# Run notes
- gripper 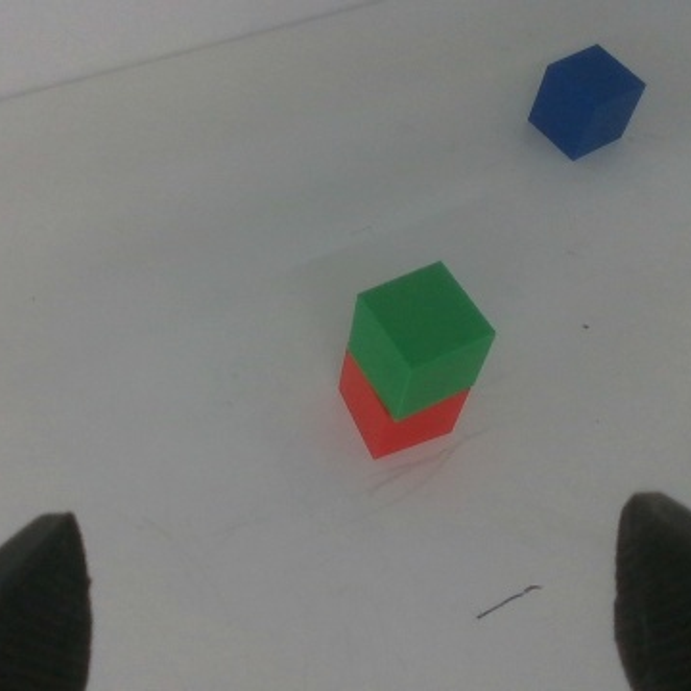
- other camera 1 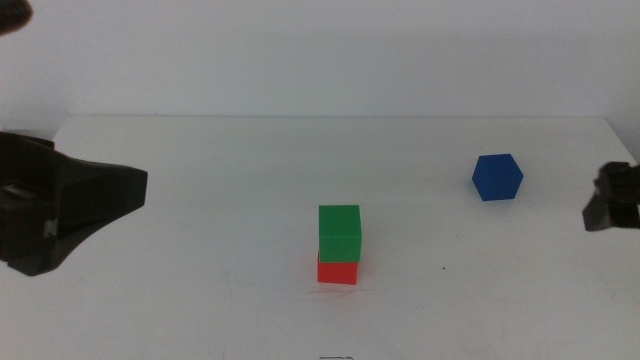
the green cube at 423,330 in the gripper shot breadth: 67 mm.
